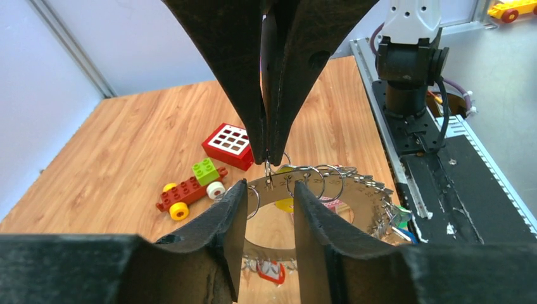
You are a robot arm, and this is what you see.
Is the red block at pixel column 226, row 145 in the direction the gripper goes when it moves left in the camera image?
yes
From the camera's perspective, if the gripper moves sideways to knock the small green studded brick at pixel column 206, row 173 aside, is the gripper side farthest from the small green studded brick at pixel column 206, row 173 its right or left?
right
